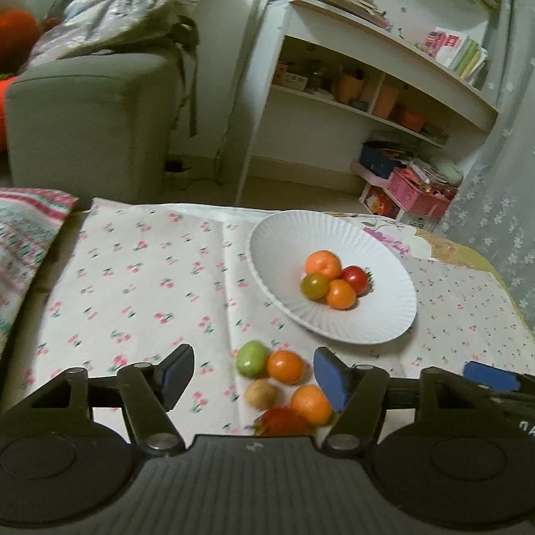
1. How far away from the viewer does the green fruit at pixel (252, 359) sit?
~25.5 centimeters
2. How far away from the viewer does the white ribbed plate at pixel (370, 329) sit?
~29.8 centimeters
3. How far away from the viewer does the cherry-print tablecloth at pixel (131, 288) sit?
~30.1 centimeters
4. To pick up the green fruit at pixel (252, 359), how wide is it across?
~2.6 centimeters
